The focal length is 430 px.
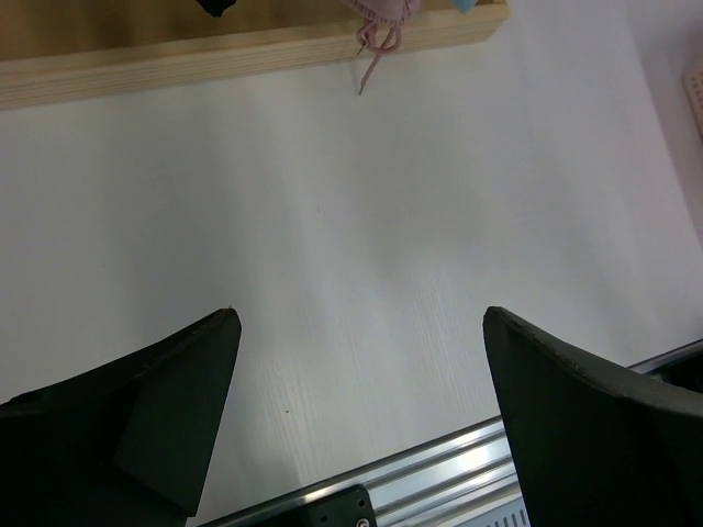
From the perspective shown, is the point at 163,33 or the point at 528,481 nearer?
the point at 528,481

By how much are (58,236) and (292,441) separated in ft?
0.988

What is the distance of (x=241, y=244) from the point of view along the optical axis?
17.36 inches

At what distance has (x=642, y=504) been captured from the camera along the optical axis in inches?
2.63

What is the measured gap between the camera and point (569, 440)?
8.7 cm

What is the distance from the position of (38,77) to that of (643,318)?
718 mm

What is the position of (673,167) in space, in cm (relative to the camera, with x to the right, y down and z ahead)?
(43.9, -13.4, 58.8)

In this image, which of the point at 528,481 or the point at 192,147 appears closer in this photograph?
the point at 528,481

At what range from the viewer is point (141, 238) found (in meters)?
0.418

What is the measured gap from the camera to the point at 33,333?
0.389m

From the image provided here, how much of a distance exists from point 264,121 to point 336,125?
79mm

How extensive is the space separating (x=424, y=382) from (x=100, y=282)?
13.60 inches

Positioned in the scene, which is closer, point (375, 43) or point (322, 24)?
point (375, 43)

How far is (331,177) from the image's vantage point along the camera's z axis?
1.542ft

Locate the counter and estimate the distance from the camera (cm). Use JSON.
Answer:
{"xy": [385, 198], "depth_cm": 48.3}

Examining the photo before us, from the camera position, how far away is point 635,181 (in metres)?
0.569

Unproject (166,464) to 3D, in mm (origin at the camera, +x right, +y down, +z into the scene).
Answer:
(-44, 46, 98)

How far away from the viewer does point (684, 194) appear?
588 millimetres
